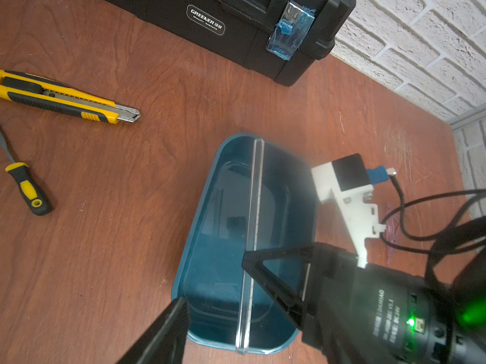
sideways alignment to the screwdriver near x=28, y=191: Left by 249 millimeters.
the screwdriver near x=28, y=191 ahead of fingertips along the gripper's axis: 133 millimeters.
